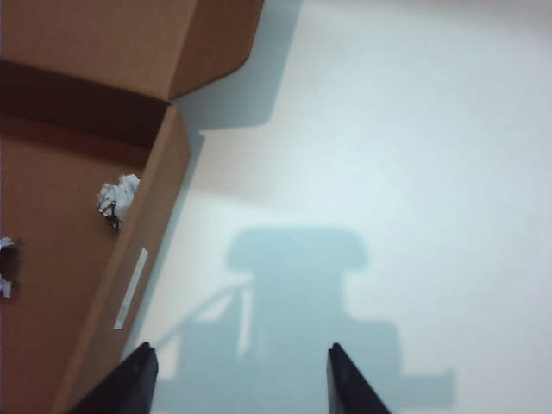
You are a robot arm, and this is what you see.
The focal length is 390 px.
In this image, the box at (60, 129) is behind pixel (81, 316) by roughly 3.5cm.
In this image, pixel (527, 239) is behind pixel (109, 205) by roughly 3.7cm.
The distance from the camera to pixel (51, 221) is 24.8cm.
Relative to the camera, pixel (84, 169) sits at a depth of 26.0cm.
Pixel (215, 242) sits 25.2cm from the camera.
The depth at pixel (257, 339) is 23.6cm.
Pixel (84, 169) and the box at (60, 129) are 3.5cm apart.
